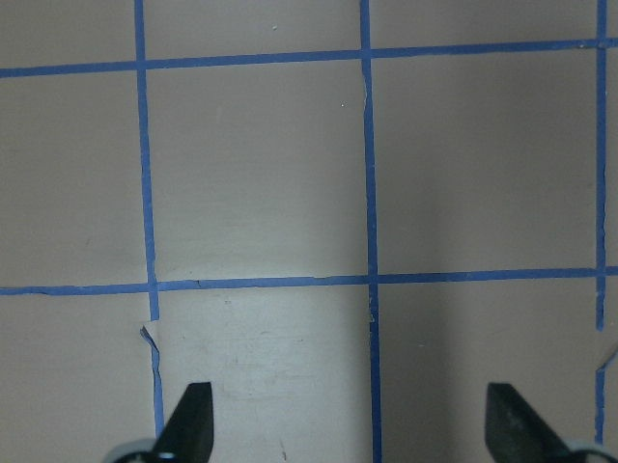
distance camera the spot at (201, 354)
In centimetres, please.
About 49.2 cm.
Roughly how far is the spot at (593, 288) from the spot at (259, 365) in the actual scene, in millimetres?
About 368 mm.
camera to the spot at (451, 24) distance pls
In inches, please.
About 18.3 in.
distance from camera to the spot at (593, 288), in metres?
About 0.476 m.
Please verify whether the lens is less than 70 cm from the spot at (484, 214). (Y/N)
Y.
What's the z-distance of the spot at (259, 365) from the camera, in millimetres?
About 491 mm.
